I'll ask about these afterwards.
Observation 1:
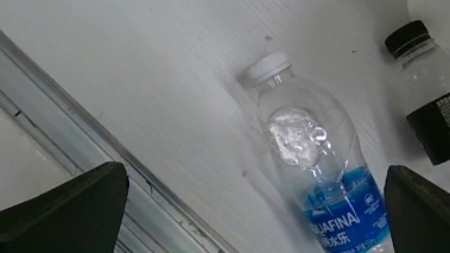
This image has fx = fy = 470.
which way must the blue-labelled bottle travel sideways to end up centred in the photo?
left
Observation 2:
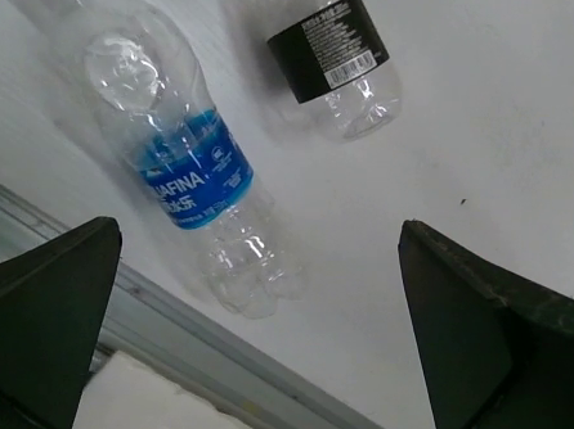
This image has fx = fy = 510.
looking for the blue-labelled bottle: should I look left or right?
left
